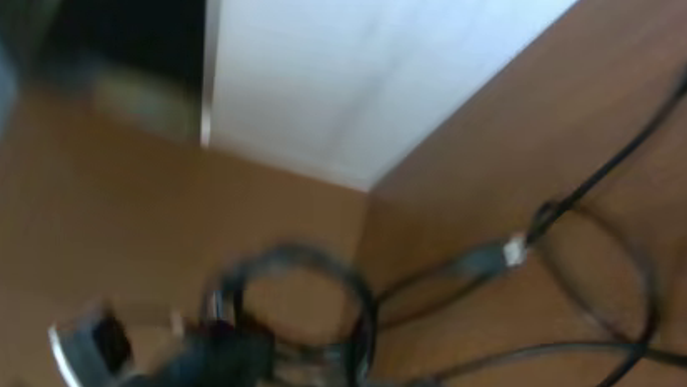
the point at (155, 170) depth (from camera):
104 centimetres
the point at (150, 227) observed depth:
101 centimetres
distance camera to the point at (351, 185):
115 centimetres
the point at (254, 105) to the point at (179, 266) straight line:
34 centimetres
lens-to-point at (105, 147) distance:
103 centimetres
